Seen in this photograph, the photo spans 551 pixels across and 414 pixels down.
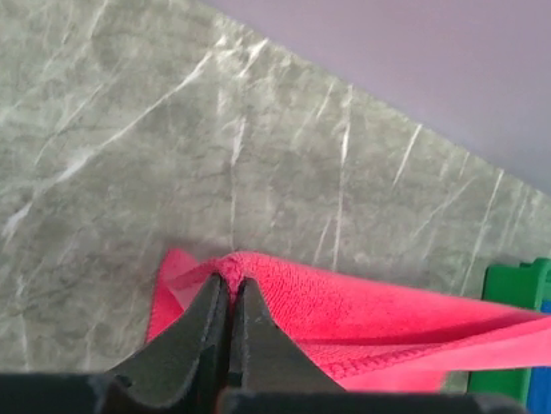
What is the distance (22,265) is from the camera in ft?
0.852

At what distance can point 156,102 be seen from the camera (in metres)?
0.304

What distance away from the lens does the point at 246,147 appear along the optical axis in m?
0.346

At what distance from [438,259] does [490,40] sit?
0.758 feet

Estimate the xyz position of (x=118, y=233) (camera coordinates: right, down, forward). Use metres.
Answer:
(-0.089, 0.015, 0.292)

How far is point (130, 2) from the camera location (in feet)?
0.956

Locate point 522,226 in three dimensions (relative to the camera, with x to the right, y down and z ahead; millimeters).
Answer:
(276, 22, 591)

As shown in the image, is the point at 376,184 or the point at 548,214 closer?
the point at 376,184

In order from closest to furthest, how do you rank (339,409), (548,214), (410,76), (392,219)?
(339,409)
(410,76)
(392,219)
(548,214)

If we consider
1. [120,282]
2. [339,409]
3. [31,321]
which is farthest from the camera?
[120,282]

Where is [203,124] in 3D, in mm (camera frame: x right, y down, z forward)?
(-45, -51, 325)

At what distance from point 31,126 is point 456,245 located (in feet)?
1.299

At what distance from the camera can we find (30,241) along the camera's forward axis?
26.2 centimetres

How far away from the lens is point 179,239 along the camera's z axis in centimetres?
31.7

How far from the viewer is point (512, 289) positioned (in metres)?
0.512

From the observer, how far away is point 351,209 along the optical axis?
0.412 metres

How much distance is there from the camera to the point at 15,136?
10.08 inches

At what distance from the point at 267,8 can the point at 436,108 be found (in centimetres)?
17.7

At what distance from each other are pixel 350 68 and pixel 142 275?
207 mm

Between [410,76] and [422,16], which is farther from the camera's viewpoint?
[410,76]

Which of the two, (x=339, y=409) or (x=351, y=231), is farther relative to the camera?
(x=351, y=231)

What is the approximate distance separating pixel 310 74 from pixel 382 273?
17.4 cm

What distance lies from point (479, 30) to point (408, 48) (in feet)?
0.155
